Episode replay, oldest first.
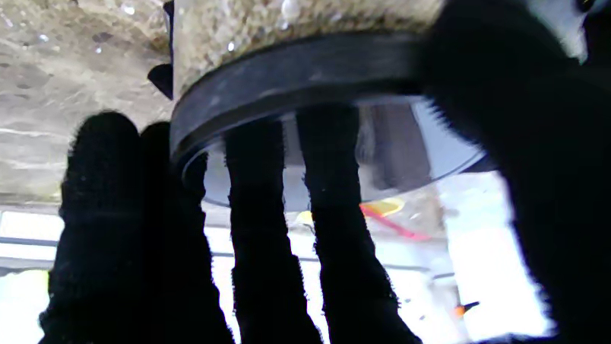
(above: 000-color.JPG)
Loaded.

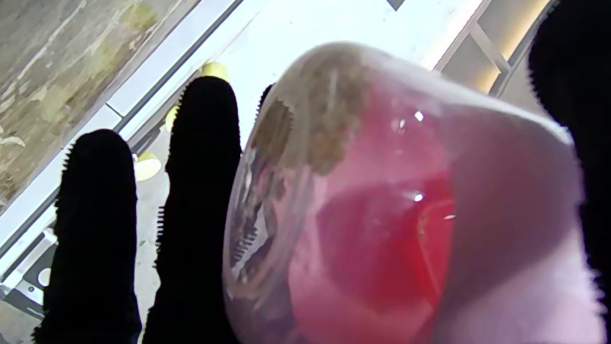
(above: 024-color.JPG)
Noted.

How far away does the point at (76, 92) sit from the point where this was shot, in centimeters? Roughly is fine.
35
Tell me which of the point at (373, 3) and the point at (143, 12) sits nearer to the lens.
point at (143, 12)
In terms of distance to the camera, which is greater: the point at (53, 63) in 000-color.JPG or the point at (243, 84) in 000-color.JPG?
point at (53, 63) in 000-color.JPG
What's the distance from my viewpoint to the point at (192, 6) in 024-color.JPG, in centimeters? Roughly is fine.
50
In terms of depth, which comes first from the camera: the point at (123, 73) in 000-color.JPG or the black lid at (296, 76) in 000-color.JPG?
black lid at (296, 76) in 000-color.JPG
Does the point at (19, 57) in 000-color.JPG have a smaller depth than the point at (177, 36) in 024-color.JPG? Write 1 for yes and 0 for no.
1
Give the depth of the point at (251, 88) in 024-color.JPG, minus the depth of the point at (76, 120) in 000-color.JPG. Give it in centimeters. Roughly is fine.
33
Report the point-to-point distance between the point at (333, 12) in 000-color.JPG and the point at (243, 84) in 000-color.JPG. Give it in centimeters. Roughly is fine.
2
